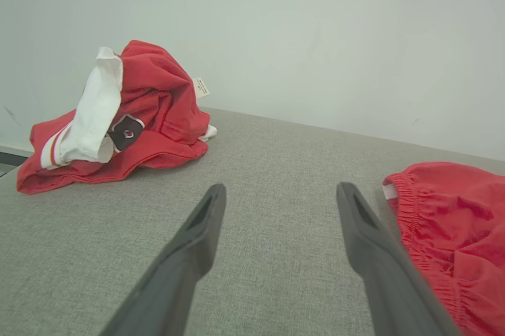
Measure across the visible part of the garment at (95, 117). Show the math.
Real size ≈ 16.9 cm
Opposite edges: (31, 133), (195, 93)
Size in the image = √((195 - 31)² + (133 - 93)²) = 169 px
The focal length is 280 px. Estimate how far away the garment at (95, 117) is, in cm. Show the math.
Depth = focal length · real size / size in the image = 280 · 16.9 / 169 = 28.0 cm
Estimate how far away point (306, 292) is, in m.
0.211
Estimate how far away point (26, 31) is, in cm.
61.6
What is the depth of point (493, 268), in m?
0.187
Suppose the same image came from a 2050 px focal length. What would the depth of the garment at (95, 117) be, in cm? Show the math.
Depth = focal length · real size / size in the image = 2050 · 16.9 / 169 = 205.0 cm
